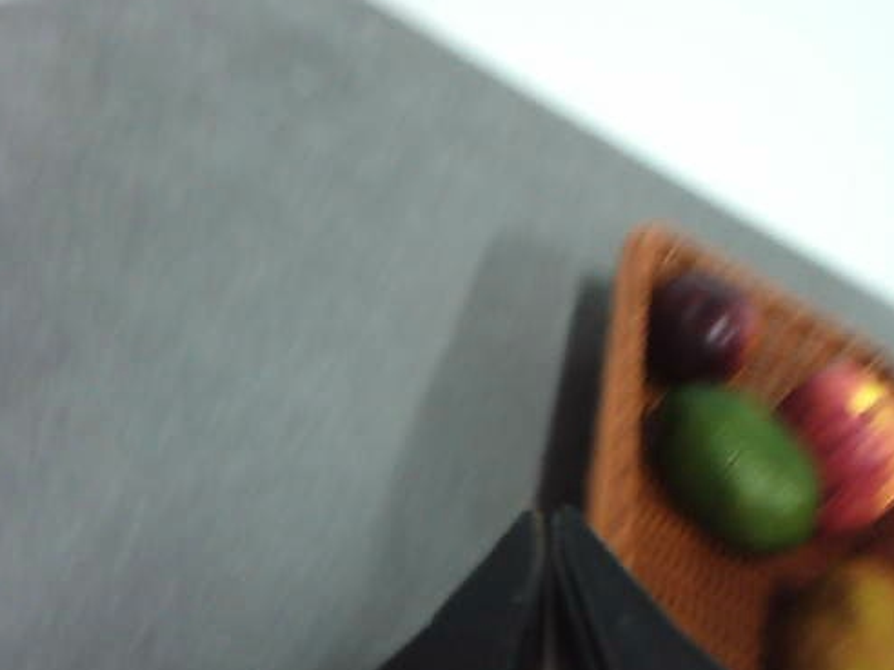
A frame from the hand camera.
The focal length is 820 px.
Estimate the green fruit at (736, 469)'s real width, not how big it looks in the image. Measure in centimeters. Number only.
5.6
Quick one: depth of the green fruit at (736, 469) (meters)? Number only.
0.341
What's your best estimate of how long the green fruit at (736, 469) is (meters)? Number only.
0.083
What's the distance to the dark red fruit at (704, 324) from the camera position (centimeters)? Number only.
41.3
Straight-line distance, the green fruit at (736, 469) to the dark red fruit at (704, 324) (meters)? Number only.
0.095
